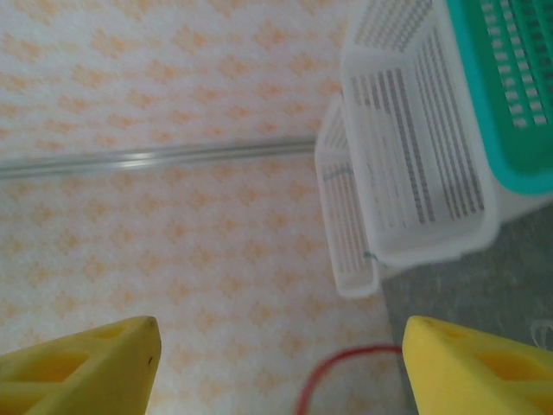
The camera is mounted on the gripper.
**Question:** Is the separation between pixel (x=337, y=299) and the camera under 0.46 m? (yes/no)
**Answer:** No.

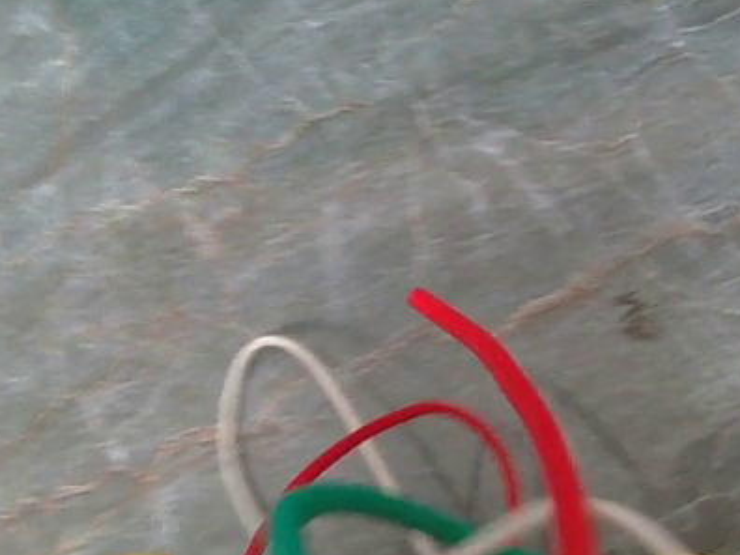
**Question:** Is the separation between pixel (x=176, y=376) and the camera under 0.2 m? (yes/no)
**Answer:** Yes.

